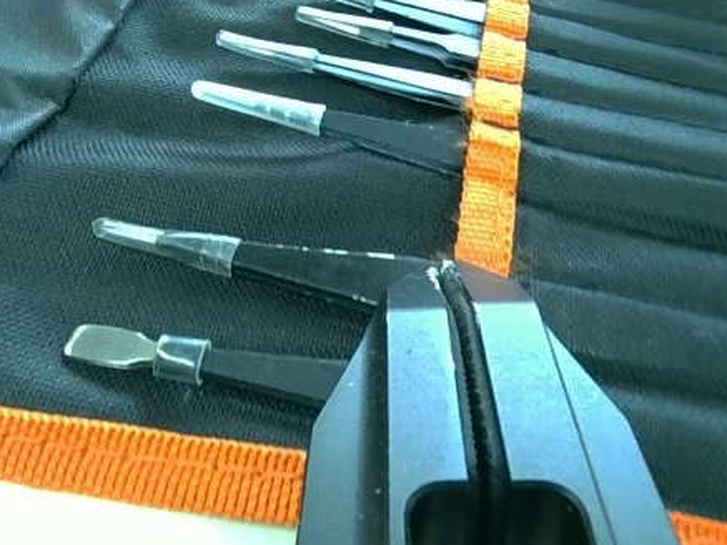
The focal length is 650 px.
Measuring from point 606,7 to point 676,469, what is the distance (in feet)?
0.385

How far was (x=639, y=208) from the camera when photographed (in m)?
0.124

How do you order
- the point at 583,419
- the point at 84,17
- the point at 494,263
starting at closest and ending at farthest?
the point at 583,419
the point at 494,263
the point at 84,17

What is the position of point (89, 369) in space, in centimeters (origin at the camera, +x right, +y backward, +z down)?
(-4.3, -10.3, 1.5)

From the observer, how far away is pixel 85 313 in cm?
10.9

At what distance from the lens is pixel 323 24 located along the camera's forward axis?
0.150 meters

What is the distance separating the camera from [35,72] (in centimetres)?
13.0

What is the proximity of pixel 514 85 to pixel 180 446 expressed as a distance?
98 millimetres

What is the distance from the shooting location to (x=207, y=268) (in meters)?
0.114

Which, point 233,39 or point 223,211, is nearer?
point 223,211

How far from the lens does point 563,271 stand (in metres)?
0.116

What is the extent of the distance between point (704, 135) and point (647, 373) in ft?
0.196

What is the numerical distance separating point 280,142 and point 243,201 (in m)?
0.017

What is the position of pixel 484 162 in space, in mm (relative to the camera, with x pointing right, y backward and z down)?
(24, -127, -22)

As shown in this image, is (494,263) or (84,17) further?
(84,17)

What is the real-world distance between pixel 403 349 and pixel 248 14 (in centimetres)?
11.2

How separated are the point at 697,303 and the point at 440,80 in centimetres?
6.8

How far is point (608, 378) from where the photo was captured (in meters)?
0.104

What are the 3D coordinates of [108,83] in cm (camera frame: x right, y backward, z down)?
(-5.4, -13.7, -4.0)

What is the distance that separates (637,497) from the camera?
5.8 cm

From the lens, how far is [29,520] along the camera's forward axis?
0.091 meters

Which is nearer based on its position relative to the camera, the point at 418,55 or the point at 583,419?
the point at 583,419

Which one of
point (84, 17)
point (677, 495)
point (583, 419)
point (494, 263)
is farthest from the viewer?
point (84, 17)
